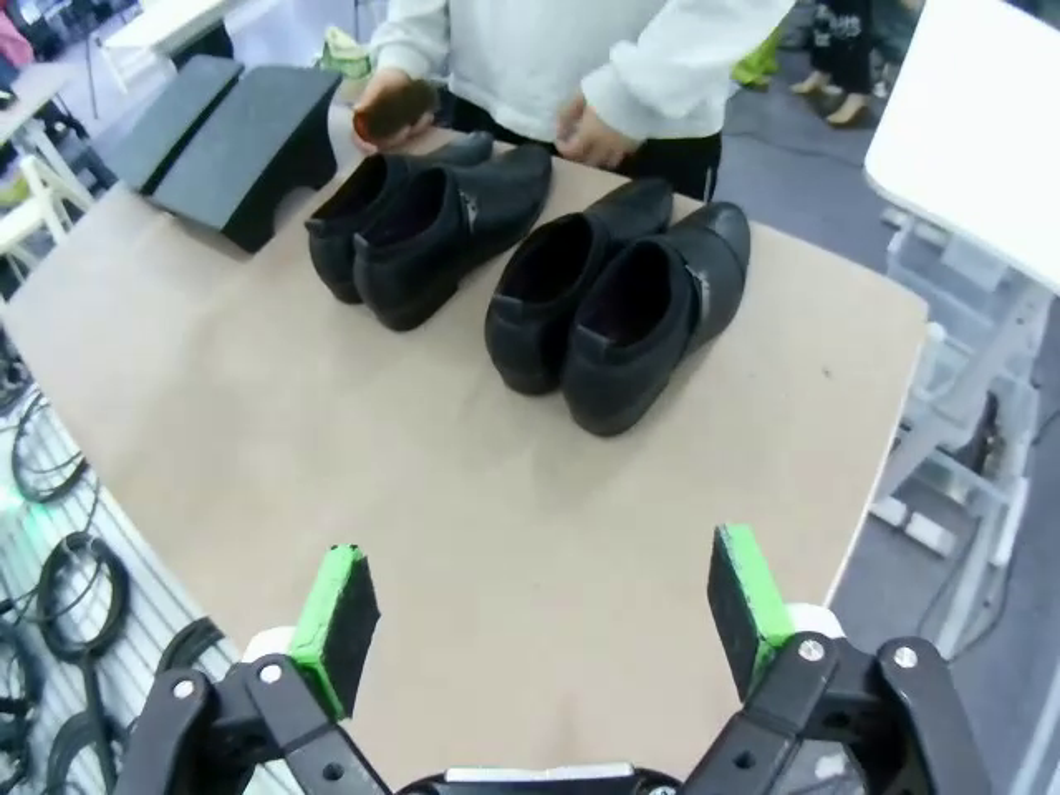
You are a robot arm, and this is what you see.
The physical width of the black shoe at (668, 293) comes out to 9.5 centimeters.
